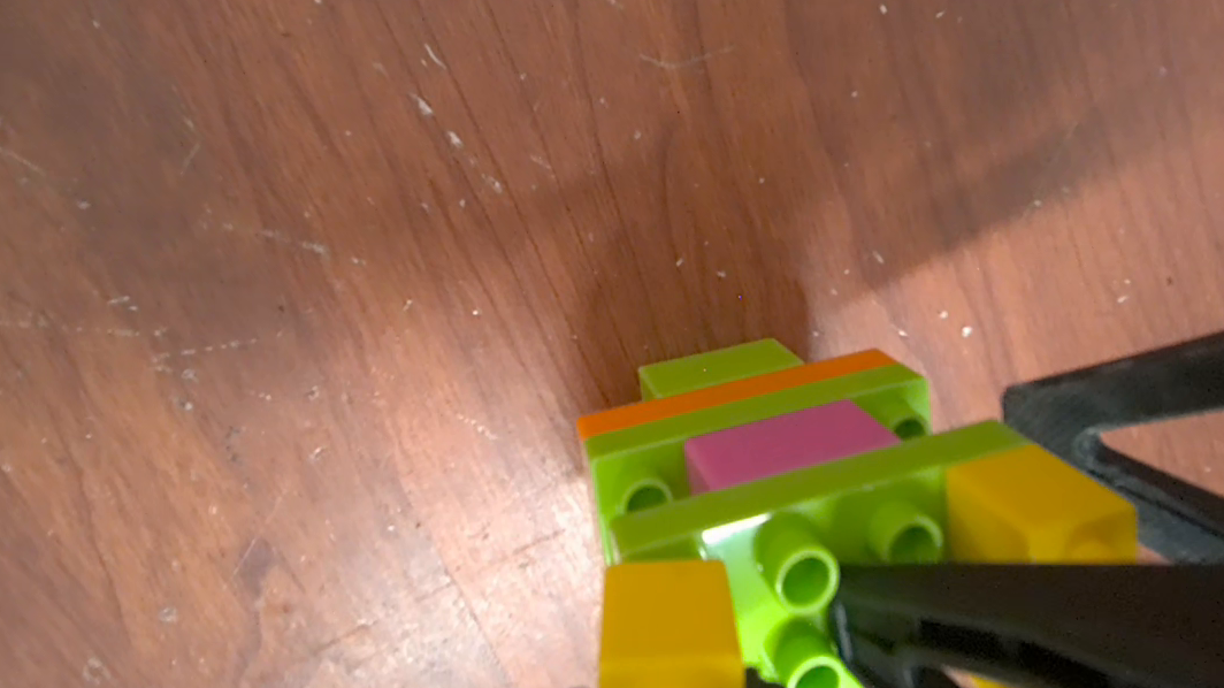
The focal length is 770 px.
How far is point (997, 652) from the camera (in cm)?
9.8
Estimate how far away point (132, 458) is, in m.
0.15
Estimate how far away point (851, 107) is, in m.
0.17
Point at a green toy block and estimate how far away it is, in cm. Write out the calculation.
Position in the image: (666, 379)
Edge pixels: (641, 384), (791, 351)
Size in pixels = sqrt((791 - 641)**2 + (384 - 351)**2) = 154 px
Real size ~ 3.4 cm
Depth = focal length * real size / size in pixels = 770 * 3.4 / 154 = 17.0 cm
